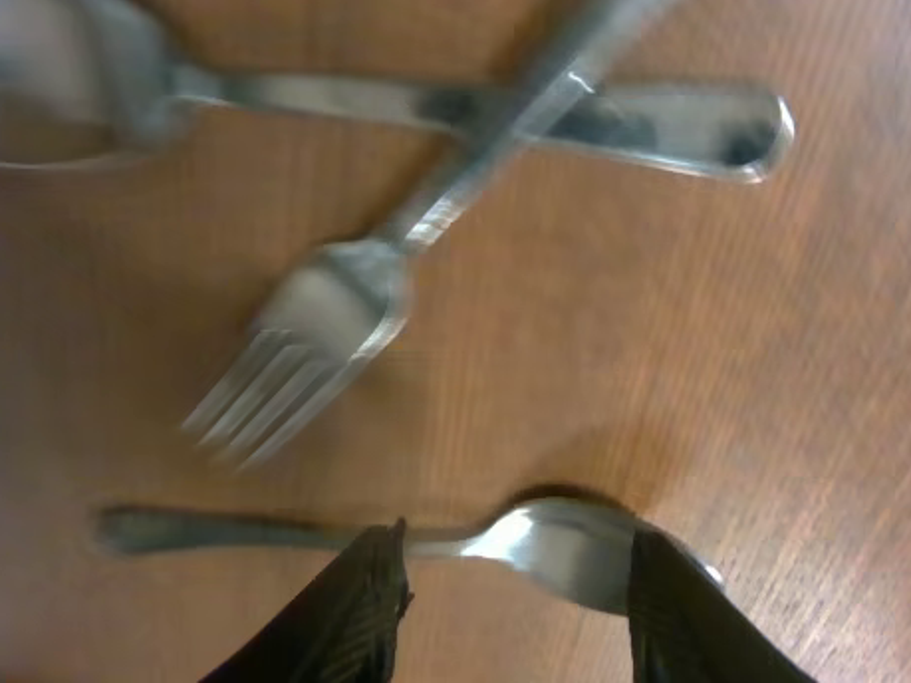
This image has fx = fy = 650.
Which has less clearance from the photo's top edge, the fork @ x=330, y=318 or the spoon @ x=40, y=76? The spoon
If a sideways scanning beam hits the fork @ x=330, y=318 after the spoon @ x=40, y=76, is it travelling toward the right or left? Right
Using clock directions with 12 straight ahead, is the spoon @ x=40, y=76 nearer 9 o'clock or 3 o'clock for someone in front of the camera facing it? 3 o'clock
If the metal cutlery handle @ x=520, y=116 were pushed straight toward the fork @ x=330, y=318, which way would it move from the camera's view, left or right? Left
